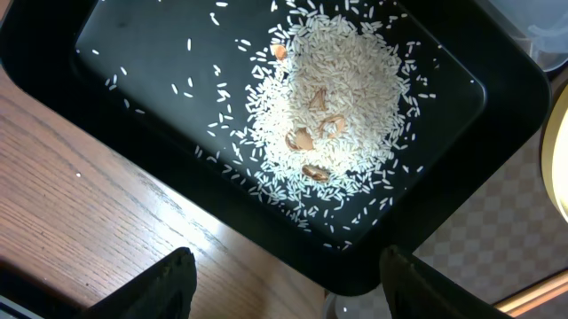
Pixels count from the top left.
the move, not forward, that aims the claw at the black tray seen at x=500, y=105? A rough figure will do. Write numbers in words. Answer: right: fifteen centimetres / up: two centimetres
How much farther forward along the gripper's axis is the black tray seen at x=500, y=105 than the fingertips? A rough figure will do. Write numbers in words. Answer: twelve centimetres
